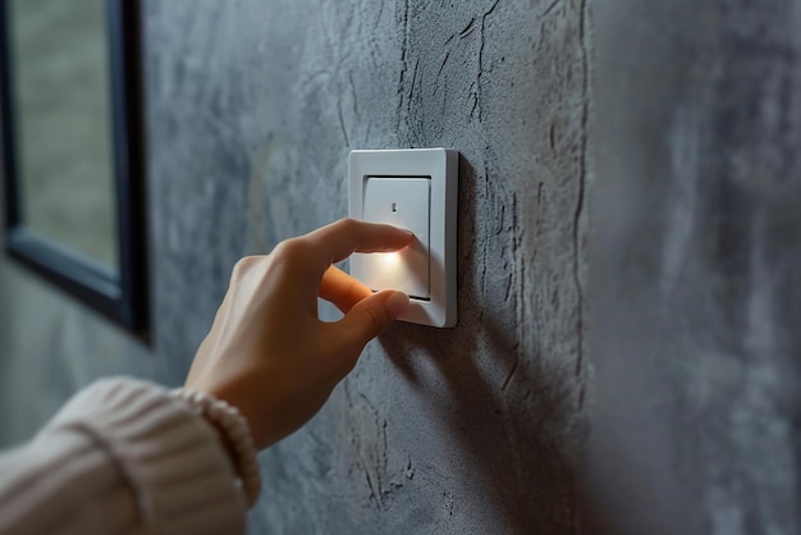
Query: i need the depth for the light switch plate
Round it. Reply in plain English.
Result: Its depth is about 56 centimetres.
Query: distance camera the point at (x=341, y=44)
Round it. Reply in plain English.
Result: 61 centimetres or so.
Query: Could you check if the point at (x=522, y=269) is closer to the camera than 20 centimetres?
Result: no
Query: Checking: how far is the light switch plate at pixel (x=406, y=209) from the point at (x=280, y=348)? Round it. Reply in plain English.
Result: Looks like 10 centimetres.
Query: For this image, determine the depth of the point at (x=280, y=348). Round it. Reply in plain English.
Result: It's roughly 51 centimetres from the lens.
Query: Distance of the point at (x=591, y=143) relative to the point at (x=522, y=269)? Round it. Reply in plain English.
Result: Best guess: 7 centimetres.
